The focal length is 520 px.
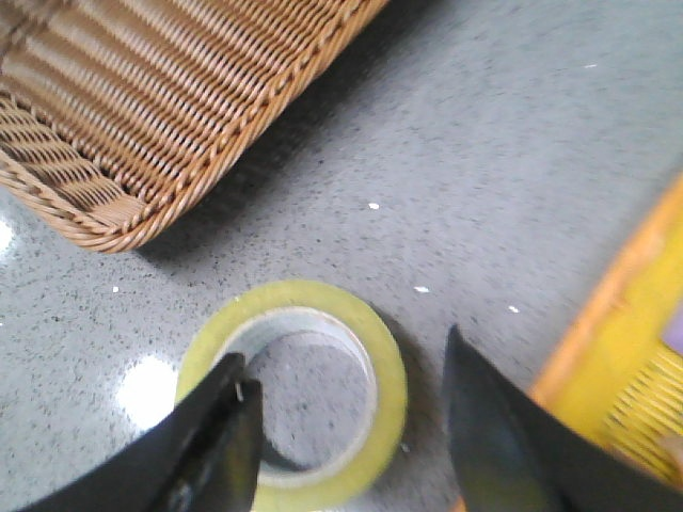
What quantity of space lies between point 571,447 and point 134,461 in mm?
61

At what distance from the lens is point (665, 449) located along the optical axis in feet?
0.83

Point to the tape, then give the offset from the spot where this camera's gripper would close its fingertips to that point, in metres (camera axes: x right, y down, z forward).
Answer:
[294, 389], offset (-0.028, 0.050, 0.179)

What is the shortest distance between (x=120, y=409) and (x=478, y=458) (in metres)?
0.26

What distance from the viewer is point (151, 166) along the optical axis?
1.086 feet

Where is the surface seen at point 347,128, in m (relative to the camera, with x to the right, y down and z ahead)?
(0.006, -0.077, 0.351)

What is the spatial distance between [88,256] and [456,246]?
228 millimetres

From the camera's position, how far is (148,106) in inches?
13.69

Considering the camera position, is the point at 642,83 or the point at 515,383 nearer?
the point at 515,383

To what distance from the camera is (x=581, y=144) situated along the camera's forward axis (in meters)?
0.34

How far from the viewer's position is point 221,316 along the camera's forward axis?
264mm

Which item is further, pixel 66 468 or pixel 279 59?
pixel 279 59

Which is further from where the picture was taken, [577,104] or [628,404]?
[577,104]

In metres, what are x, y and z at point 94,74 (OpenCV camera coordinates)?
(-0.165, -0.115, 0.359)

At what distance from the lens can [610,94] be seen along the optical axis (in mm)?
348

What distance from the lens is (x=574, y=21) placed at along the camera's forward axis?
1.212 feet

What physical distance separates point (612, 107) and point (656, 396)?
18.3cm

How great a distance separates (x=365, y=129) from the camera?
350 millimetres
